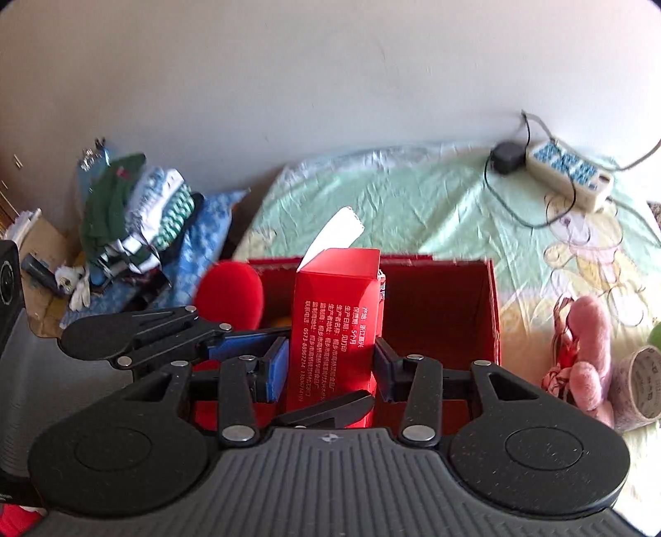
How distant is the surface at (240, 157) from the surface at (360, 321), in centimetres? roughly 66.0 centimetres
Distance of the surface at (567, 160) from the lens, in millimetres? Its depth is about 384 millimetres.
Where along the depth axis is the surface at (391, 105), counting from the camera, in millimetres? Roughly 502 millimetres from the viewpoint.
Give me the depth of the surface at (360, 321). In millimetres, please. Roughly 126 millimetres.
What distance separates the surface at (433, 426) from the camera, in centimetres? Close to 5.7 centimetres.
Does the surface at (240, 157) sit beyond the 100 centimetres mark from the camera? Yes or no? No.
